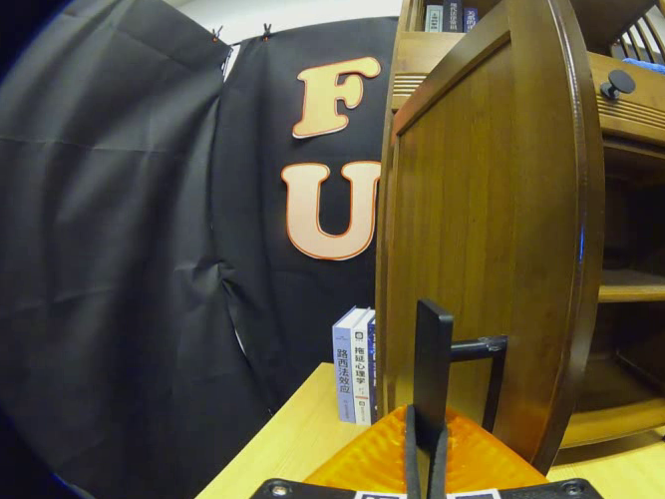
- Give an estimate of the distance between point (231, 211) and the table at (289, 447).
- Approximately 825 millimetres.
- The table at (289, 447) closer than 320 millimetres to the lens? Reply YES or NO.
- NO.
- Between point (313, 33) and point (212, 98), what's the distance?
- My estimate is 457 millimetres.
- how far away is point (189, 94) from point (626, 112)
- Best guess: 1172 millimetres.
